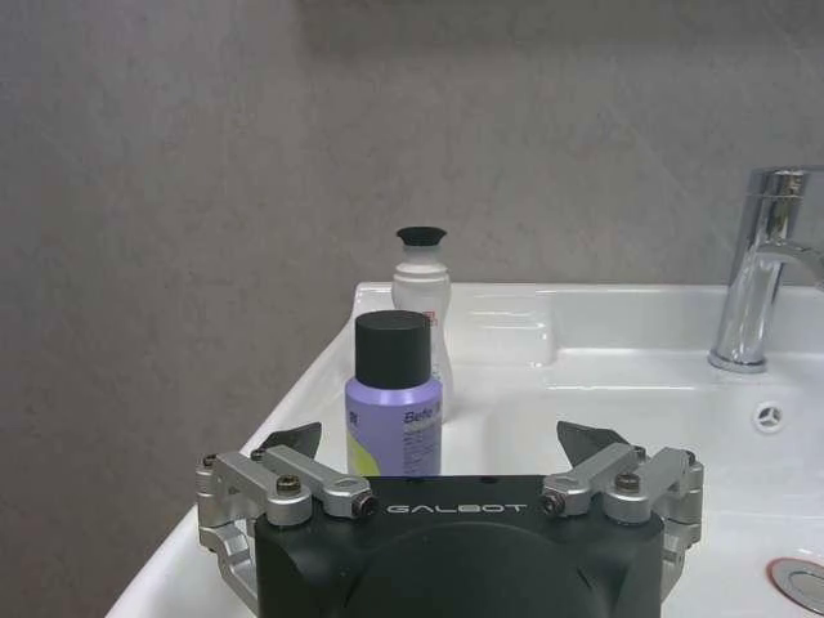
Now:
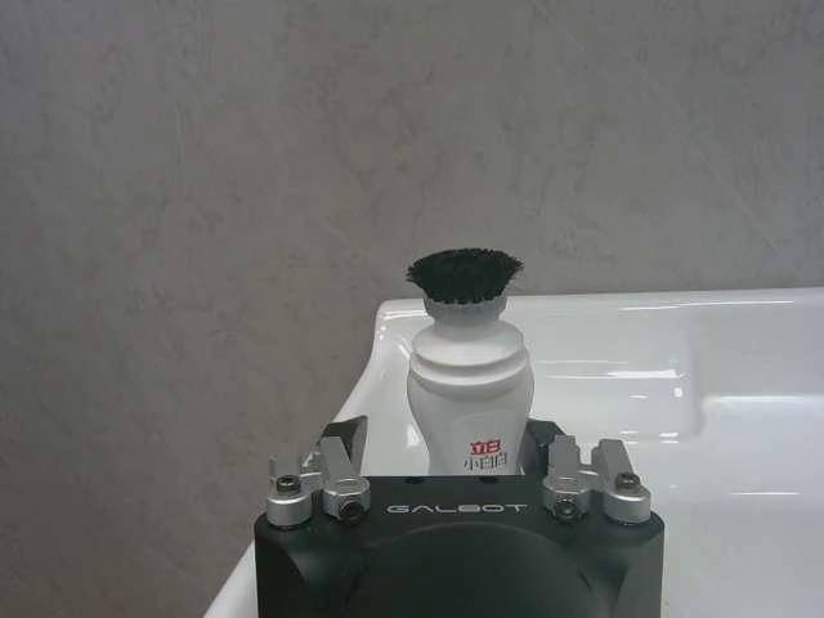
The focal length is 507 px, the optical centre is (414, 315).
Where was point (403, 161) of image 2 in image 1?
[379, 191]
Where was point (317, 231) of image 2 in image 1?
[317, 233]
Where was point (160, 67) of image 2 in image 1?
[218, 116]
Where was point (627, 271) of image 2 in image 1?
[516, 269]
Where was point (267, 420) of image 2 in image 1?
[264, 371]
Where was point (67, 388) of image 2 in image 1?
[102, 344]
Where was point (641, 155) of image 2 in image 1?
[525, 198]
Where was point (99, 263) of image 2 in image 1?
[148, 247]
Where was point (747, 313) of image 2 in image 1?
[583, 296]
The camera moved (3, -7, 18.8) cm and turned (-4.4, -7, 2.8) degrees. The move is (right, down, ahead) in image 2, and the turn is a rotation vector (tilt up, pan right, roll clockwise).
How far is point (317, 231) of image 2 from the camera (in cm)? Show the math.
In image 1: (317, 233)
Lens distortion: small
Without the rotation = (317, 233) rotated by (4.4, 7, -2.8) degrees = (374, 197)
Shift in x = 374 - 317 = 57 px
Pixels from centre = 374 - 414 = -40 px
Depth = (focal length × move right - pixels from centre × move ahead) / shift = (507 × 3 - (-40) × 18.8) / 57 = (1521 - (-752)) / 57 = 2273 / 57 = 39.9 cm
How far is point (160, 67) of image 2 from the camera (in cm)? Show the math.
In image 1: (218, 116)
Lens distortion: small
Without the rotation = (218, 116) rotated by (4.4, 7, -2.8) degrees = (271, 87)
Shift in x = 271 - 160 = 111 px
Pixels from centre = 271 - 414 = -143 px
Depth = (focal length × move right - pixels from centre × move ahead) / shift = (507 × 3 - (-143) × 18.8) / 111 = (1521 - (-2688.4)) / 111 = 4209.4 / 111 = 37.9 cm
